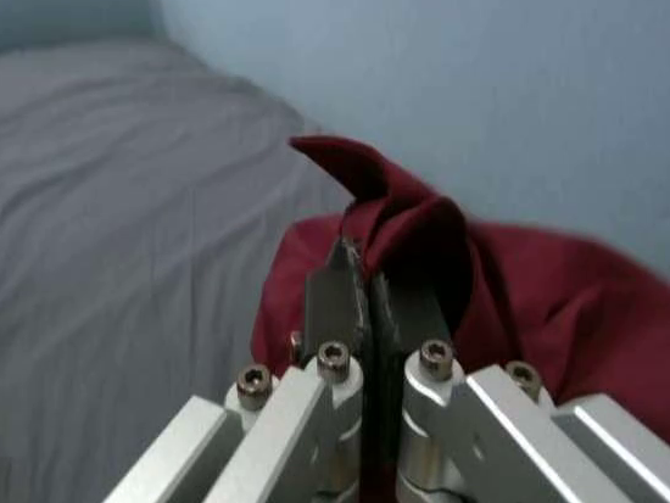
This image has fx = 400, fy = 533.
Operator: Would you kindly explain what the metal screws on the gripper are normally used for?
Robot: They are normally used to fasten parts together.
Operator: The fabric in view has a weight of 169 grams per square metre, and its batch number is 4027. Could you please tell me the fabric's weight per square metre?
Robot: The fabric's weight is 169 grams per square metre.
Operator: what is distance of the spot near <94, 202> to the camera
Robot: 19.9 inches
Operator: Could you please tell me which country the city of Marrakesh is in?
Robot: Morocco
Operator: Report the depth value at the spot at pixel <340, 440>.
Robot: 3.6 inches
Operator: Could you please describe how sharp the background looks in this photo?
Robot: The background looks soft and somewhat blurry.
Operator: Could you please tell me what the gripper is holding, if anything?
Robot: A dark red cloth
